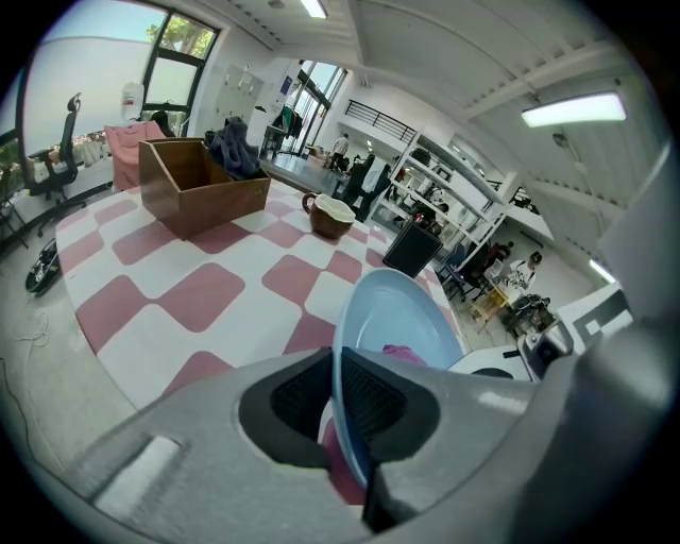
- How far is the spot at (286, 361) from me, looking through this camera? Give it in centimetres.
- 8.3 cm
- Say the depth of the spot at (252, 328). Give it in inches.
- 5.7 in
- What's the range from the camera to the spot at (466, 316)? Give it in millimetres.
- 2230 mm
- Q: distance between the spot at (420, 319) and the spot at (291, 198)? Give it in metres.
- 0.441 m
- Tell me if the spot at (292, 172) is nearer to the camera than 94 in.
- no
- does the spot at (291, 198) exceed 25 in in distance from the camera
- no
